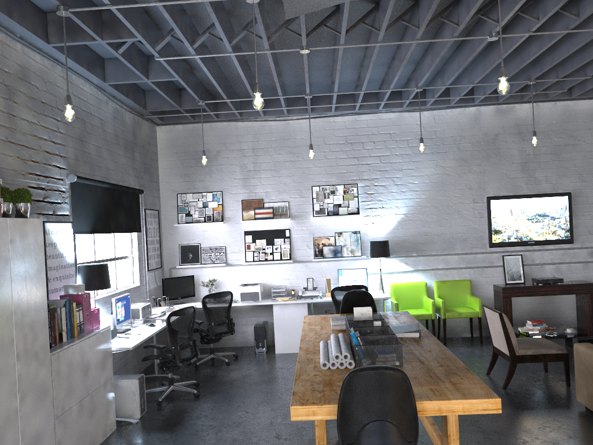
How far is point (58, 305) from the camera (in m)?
4.387
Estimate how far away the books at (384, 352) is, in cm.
353.1
